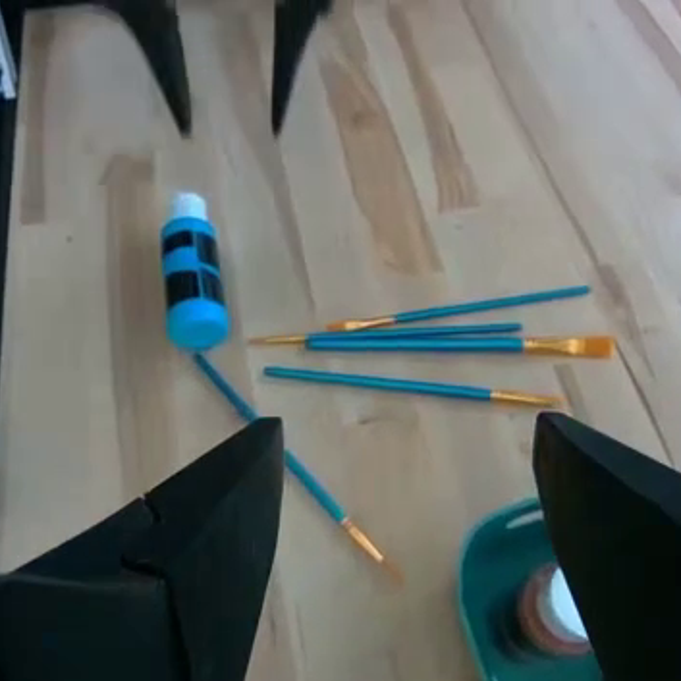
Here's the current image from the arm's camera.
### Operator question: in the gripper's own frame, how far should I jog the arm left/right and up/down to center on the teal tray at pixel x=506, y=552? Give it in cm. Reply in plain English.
The gripper should go 5.4 cm right and 13.5 cm down.

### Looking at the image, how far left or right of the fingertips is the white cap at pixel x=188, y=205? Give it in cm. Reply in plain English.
Roughly 11.9 cm left.

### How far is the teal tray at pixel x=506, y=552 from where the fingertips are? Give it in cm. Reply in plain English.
20.1 cm.

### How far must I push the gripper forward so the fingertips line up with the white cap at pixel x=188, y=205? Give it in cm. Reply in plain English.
Estimated 29.5 cm.

